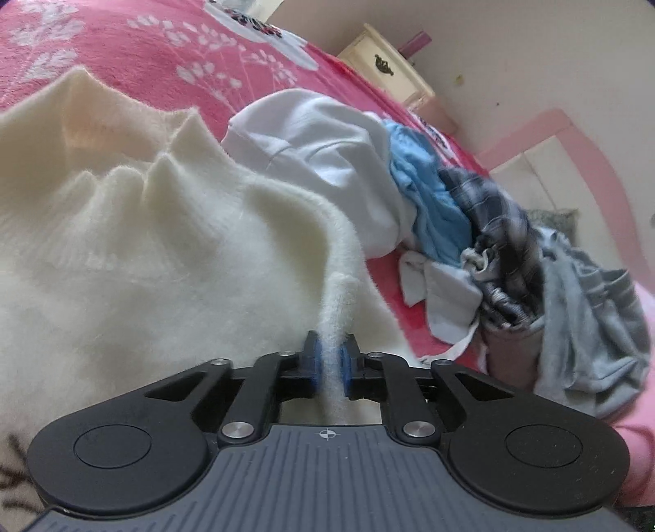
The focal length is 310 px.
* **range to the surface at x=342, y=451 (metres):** 0.055
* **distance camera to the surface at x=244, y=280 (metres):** 0.144
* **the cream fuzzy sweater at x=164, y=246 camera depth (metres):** 0.123
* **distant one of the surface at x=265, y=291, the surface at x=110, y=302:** surface at x=265, y=291
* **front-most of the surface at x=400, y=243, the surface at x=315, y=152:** surface at x=315, y=152
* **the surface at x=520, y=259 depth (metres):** 0.292
